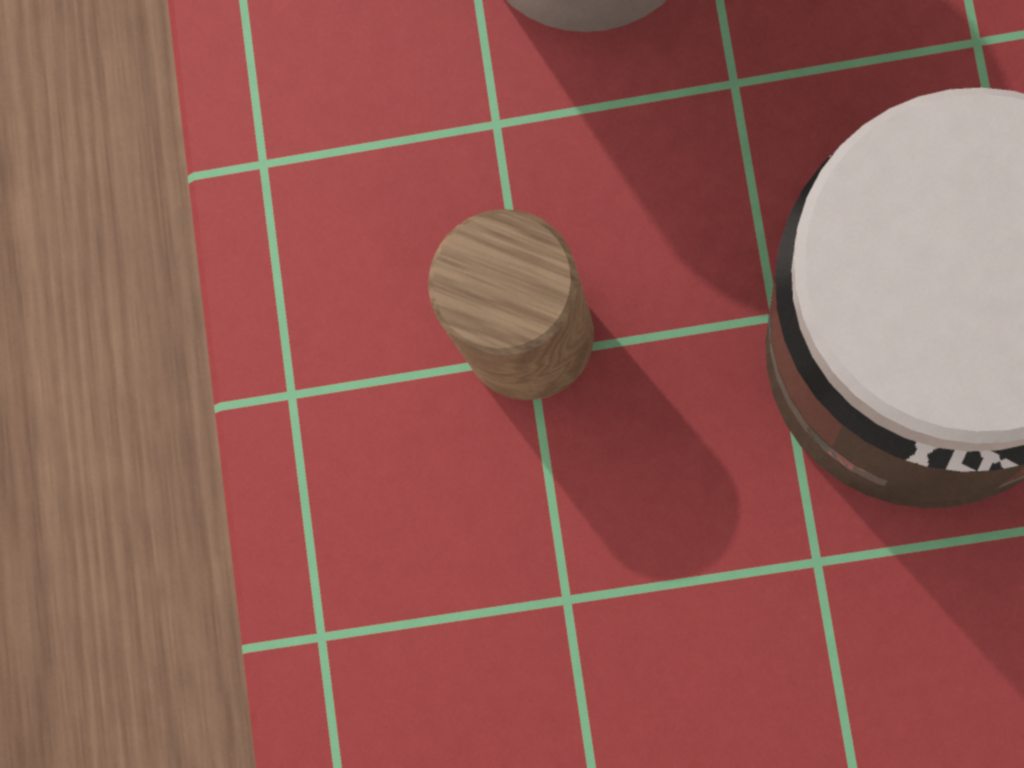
The photo places the cylinder at x=513, y=303 at a depth of forty centimetres.
The camera's distance to pixel x=423, y=87 comes out to forty-seven centimetres.
In this image, the depth of pixel x=969, y=446 is roughly thirty-six centimetres.
Of pixel x=1014, y=470 and pixel x=19, y=16, the one farther from the camera is pixel x=19, y=16.
The distance from the camera to pixel x=161, y=116 is one hundred thirty-two centimetres.
